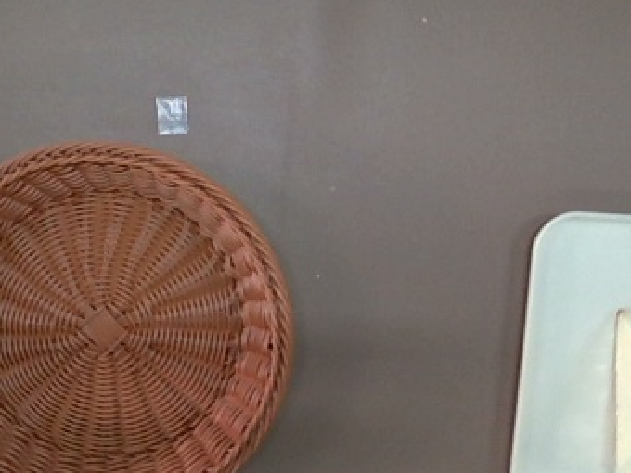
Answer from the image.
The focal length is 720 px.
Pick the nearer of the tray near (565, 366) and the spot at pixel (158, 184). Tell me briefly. The spot at pixel (158, 184), by the look of it.
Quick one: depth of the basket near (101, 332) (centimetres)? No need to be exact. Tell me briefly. About 57 centimeters.
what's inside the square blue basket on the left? It's round and brown, and it's empty.
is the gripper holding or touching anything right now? No gripper is visible, and nothing appears to be held.
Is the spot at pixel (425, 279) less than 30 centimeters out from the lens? no
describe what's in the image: A round brown woven basket, a small clear shiny square, and a pale tray with a cream-coloured item on it sit on a grey-brown surface.
